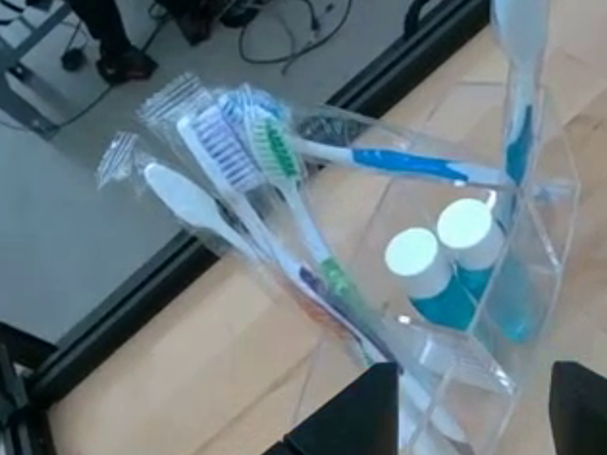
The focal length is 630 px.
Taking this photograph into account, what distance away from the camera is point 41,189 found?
2512mm

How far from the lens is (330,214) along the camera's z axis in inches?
16.32

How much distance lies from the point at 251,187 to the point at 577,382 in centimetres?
15.7

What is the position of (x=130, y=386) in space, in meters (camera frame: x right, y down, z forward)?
(-0.112, 0.106, 0.430)

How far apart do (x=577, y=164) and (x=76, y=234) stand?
2.106m

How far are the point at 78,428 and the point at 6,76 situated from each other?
102.28 inches

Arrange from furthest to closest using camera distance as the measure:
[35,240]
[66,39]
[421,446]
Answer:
[66,39], [35,240], [421,446]

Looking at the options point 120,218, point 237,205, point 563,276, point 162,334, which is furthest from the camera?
point 120,218

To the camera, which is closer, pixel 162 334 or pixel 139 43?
pixel 162 334

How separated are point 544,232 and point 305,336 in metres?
0.152

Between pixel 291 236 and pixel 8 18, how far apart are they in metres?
2.908

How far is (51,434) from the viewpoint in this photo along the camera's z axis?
1.455ft

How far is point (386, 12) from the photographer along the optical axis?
1.915m

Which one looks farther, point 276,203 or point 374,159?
point 374,159

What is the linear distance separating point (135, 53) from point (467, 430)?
7.838ft

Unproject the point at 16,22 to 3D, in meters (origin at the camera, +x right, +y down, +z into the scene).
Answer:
(-1.128, -0.815, 2.796)

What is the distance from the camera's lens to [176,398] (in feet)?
1.320

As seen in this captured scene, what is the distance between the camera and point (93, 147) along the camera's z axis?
2.461m

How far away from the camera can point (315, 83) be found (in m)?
1.926

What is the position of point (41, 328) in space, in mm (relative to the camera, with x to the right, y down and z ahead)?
(-797, 318, 2075)

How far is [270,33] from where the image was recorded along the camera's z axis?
2.191 metres

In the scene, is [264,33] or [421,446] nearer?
[421,446]

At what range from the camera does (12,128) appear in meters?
2.902
